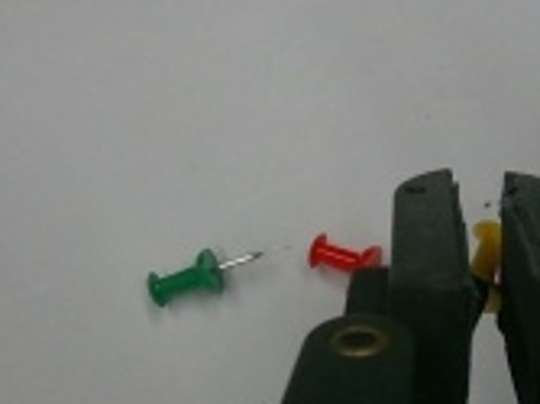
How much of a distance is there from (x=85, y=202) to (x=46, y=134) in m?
0.021

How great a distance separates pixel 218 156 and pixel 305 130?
0.020 meters

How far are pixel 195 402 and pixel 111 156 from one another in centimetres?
5.9

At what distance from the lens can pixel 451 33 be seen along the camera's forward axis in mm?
160

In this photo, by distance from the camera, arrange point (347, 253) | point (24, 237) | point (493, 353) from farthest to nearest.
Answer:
point (24, 237) → point (347, 253) → point (493, 353)

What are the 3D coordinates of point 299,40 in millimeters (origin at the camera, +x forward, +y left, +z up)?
(168, -7, 38)

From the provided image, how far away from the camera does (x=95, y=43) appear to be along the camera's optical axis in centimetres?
18.0

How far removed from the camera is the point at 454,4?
163 mm

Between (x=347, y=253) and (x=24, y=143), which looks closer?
(x=347, y=253)

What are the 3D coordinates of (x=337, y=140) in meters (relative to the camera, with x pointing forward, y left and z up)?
(0.155, -0.015, 0.014)

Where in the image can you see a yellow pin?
[486, 247]

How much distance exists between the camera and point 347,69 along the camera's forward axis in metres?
0.162

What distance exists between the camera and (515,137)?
0.146 m

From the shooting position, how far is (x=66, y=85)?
0.579 feet

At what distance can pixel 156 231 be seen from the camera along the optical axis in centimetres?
15.6

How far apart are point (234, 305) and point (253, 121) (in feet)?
0.139

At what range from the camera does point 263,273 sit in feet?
0.482

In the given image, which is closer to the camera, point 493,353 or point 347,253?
point 493,353
